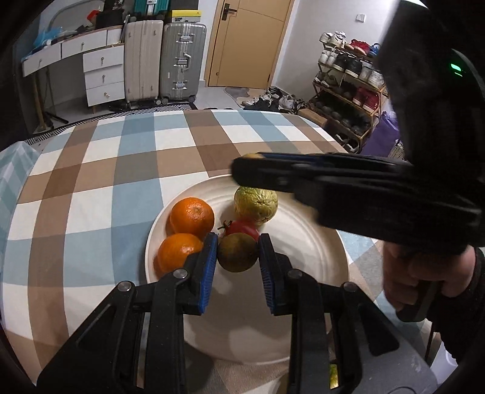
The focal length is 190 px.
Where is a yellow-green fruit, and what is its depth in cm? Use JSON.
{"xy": [256, 205], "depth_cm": 17.0}
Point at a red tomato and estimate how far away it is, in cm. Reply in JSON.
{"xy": [238, 226], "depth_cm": 16.7}
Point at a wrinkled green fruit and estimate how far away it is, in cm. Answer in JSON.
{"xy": [238, 248], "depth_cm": 11.2}
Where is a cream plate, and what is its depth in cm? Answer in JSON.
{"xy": [236, 328], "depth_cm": 12.3}
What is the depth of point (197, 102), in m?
1.60
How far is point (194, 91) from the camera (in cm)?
148.0
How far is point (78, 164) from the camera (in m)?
0.21
